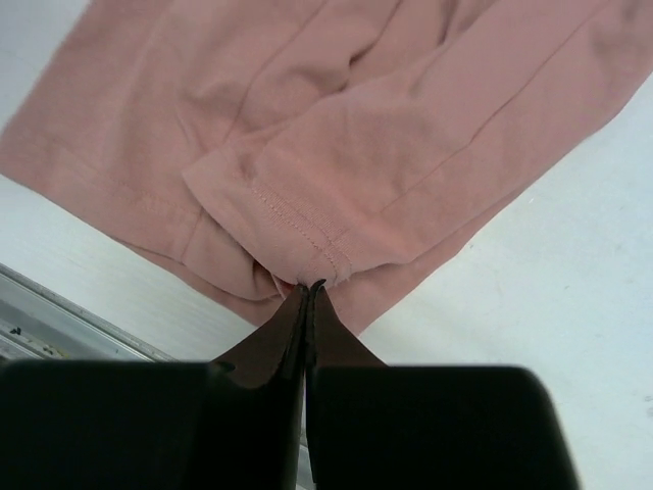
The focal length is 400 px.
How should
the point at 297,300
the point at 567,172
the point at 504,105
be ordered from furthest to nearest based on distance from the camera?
1. the point at 567,172
2. the point at 504,105
3. the point at 297,300

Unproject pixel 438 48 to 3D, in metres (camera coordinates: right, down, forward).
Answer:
(0.052, -0.095, 0.187)

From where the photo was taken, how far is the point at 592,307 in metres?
0.21

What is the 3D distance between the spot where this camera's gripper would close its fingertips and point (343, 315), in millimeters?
53

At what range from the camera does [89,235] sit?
197mm

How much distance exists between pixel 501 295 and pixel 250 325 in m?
0.13

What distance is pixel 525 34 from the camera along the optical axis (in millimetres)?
181

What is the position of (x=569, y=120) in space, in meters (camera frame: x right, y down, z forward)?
(0.113, -0.060, 0.183)

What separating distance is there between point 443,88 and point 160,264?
0.16 m

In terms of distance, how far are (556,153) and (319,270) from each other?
4.85 inches

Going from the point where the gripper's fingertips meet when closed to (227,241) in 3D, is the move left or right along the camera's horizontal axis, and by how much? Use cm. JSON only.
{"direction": "left", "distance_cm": 4.0}

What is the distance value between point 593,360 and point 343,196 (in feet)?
0.53

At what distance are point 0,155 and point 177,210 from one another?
9.0 centimetres

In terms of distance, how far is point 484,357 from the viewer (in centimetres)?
20.8

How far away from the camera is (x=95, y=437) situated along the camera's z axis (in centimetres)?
3.0

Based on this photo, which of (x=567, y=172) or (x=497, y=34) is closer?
(x=497, y=34)

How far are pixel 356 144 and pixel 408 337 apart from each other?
3.94 inches

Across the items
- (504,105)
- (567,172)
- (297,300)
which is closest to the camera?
(297,300)

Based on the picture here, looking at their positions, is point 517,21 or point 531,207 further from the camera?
point 531,207

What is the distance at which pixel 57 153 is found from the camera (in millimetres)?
189

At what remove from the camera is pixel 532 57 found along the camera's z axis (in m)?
0.18

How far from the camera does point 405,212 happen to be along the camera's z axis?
7.23 inches

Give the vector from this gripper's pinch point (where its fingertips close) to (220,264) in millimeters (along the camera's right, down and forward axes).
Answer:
(-43, -10, 37)

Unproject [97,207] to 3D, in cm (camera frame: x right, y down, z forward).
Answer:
(-11.0, -2.1, 19.0)

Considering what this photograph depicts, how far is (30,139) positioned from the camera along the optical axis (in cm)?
19.0

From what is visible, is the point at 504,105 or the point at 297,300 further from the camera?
the point at 504,105

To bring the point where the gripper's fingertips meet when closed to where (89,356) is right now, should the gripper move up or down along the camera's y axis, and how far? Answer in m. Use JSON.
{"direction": "down", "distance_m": 0.038}
